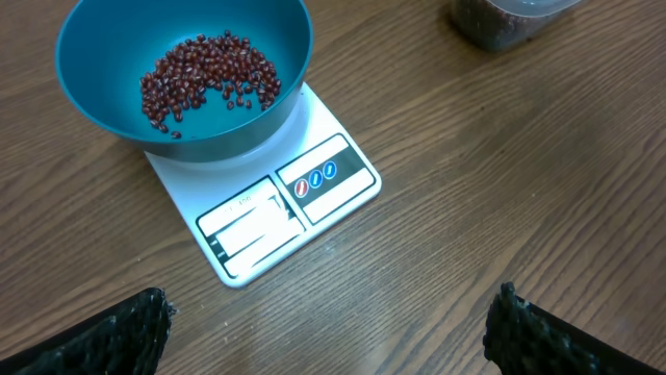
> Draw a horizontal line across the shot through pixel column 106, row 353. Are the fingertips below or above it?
above
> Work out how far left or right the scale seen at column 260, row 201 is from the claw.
left: 5.8 centimetres
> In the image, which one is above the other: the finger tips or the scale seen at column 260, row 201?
the scale seen at column 260, row 201
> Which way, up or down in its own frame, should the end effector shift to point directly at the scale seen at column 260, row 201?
down
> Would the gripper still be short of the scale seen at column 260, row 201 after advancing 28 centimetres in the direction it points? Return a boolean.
false
